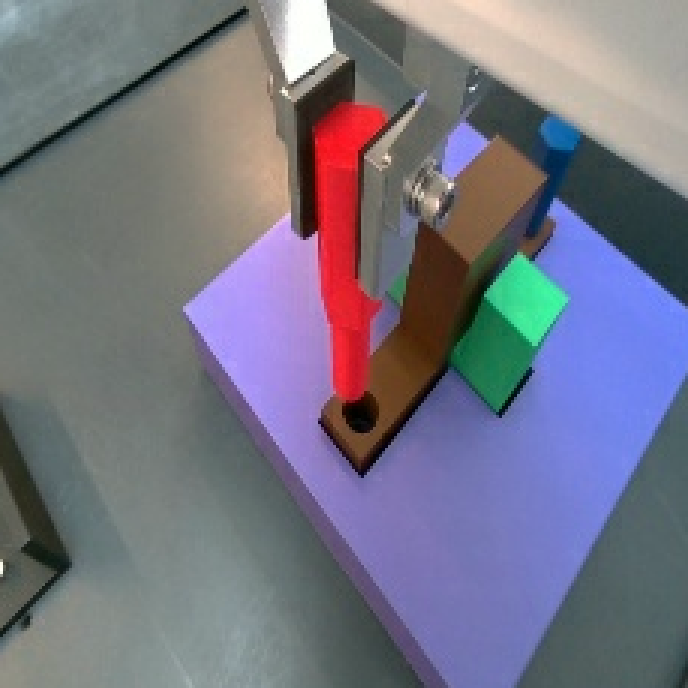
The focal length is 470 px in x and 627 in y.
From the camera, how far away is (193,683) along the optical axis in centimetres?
25.3

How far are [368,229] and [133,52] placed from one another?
1.338 ft

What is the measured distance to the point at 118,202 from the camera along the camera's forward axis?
0.381 meters

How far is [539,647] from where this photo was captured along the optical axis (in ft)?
0.882

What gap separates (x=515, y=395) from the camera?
271 millimetres

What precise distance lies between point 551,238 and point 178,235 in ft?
0.904

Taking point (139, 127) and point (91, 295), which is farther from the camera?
point (139, 127)

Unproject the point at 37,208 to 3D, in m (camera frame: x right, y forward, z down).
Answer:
(-0.255, 0.375, -0.084)

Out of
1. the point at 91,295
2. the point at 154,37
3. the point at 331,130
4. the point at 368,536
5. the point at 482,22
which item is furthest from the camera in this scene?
the point at 154,37

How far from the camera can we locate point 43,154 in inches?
15.71

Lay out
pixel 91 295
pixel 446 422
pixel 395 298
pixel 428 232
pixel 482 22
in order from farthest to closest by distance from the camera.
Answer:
pixel 91 295 → pixel 395 298 → pixel 446 422 → pixel 428 232 → pixel 482 22

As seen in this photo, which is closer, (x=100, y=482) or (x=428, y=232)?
(x=428, y=232)

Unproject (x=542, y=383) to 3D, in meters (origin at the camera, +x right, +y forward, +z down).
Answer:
(0.113, 0.272, 0.017)

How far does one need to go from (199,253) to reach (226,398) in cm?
10.3

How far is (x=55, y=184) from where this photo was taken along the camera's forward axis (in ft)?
1.267

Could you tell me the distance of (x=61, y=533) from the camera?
0.917 feet

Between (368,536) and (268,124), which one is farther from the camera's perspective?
(268,124)

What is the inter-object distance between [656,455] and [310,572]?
0.234 meters

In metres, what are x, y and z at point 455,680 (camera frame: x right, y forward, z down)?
(0.050, 0.212, 0.113)

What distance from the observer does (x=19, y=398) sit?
12.24 inches

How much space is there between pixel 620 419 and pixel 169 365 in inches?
11.18

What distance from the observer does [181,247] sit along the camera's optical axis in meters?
0.365

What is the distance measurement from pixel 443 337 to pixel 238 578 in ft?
0.519
